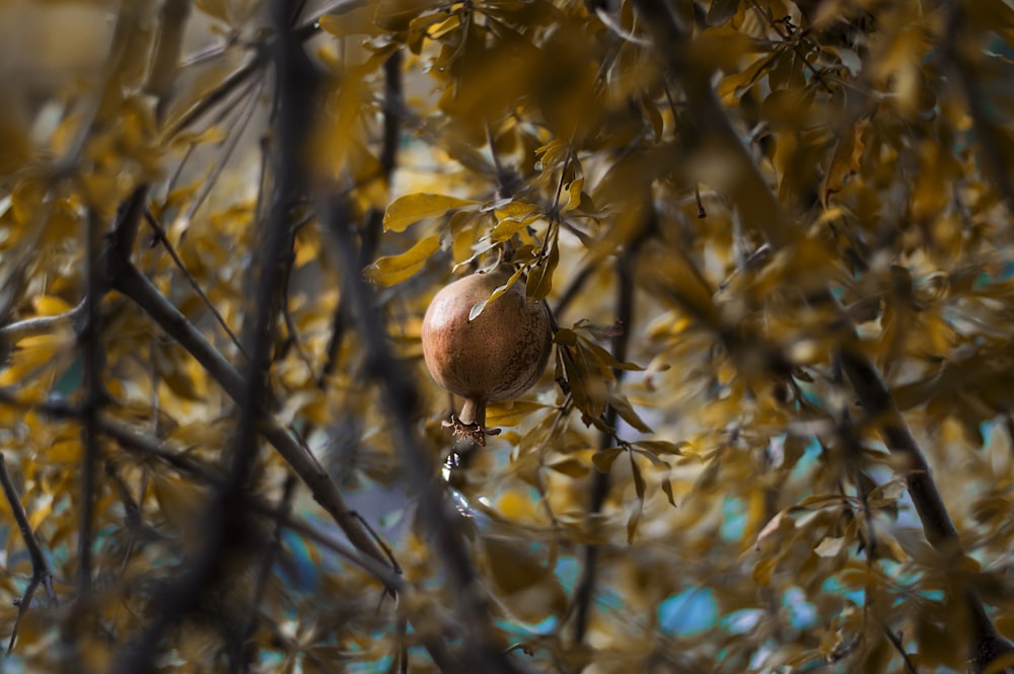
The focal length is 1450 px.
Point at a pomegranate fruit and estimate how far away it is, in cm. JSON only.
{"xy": [484, 345], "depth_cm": 81.1}
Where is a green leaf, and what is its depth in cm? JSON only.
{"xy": [419, 209], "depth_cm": 85.2}
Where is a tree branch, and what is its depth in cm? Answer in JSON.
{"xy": [610, 413], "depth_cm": 118.9}
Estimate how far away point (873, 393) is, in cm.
90.2
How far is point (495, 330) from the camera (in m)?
0.810
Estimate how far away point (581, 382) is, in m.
0.835
